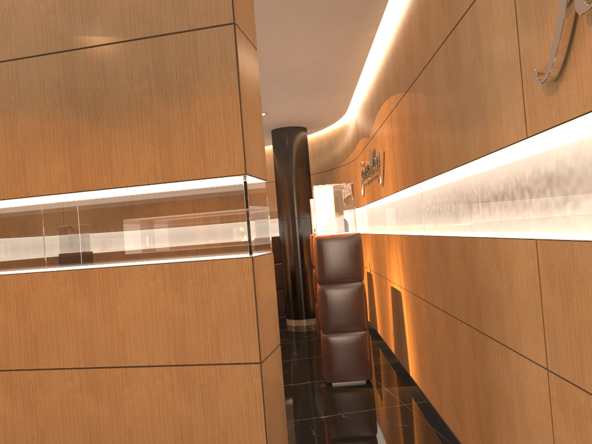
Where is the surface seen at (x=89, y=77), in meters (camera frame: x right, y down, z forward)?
(-1.08, -0.75, 2.67)

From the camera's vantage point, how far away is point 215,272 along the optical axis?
8.30 ft

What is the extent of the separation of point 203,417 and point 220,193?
1.11 meters

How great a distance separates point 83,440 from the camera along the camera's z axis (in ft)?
8.76

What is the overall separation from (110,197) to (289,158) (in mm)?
6005

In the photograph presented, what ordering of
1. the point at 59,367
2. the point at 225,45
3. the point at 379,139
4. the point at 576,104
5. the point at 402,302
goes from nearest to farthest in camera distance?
the point at 576,104 < the point at 225,45 < the point at 59,367 < the point at 402,302 < the point at 379,139

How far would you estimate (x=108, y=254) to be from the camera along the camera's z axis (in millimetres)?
2649

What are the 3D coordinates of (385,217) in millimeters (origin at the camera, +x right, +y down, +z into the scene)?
(983, -54, 5645)

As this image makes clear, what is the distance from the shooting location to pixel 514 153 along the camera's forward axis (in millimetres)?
2172

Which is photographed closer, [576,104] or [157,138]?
[576,104]

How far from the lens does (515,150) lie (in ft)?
7.08

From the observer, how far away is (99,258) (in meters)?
2.66

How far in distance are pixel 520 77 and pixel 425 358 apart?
2.73 meters

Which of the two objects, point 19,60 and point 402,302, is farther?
point 402,302

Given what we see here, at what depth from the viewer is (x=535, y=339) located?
2.10 metres

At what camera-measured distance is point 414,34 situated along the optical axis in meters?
3.69

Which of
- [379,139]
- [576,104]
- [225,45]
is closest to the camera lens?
[576,104]

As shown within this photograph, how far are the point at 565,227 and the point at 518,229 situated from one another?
0.39 meters

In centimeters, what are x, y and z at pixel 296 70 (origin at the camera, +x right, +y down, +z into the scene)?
(1, -165, 559)

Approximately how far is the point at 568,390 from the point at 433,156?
6.24 ft

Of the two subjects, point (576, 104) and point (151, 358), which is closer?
point (576, 104)

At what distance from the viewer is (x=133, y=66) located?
2619 millimetres

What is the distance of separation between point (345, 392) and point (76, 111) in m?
3.48
